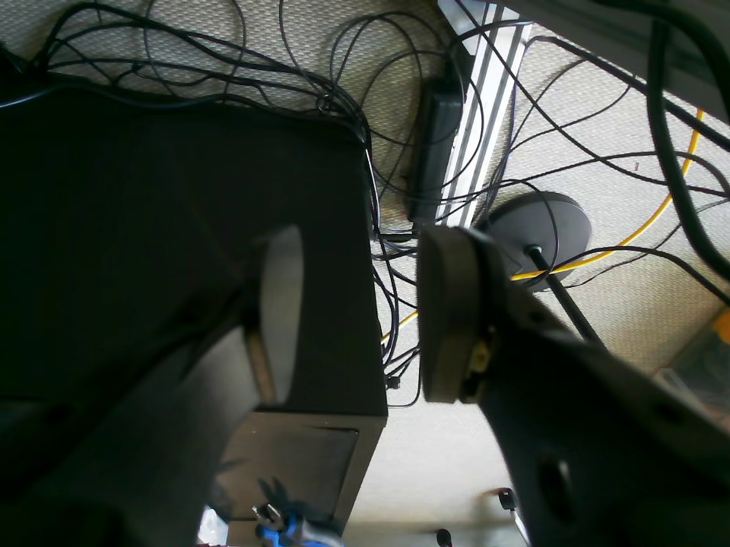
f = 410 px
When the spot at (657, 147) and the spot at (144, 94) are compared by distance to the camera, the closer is the spot at (657, 147).
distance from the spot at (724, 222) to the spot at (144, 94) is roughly 1046 millimetres
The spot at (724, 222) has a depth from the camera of 805 millimetres.
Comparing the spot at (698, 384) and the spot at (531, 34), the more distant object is the spot at (698, 384).
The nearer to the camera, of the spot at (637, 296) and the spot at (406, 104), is the spot at (406, 104).
